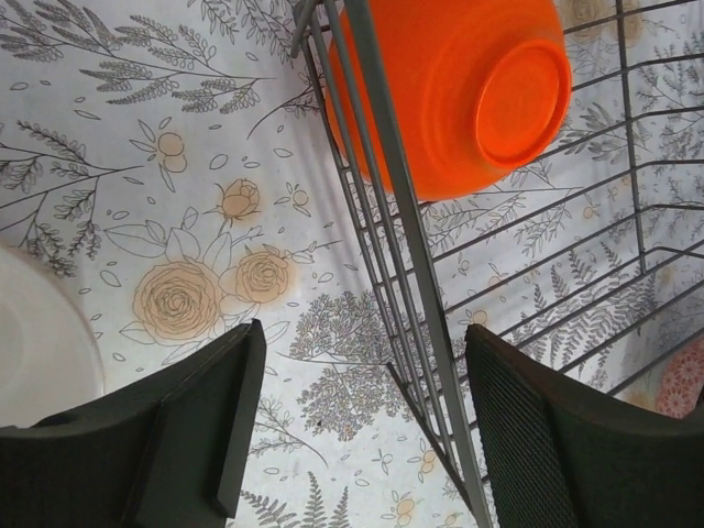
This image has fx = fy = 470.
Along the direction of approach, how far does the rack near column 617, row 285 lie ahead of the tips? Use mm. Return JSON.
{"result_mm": 136}
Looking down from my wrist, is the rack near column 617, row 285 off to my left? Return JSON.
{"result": false}
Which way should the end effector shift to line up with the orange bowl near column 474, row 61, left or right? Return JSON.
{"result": "right"}
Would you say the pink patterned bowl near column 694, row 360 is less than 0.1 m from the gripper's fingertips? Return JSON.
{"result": false}
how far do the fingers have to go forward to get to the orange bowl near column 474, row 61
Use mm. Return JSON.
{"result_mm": 79}
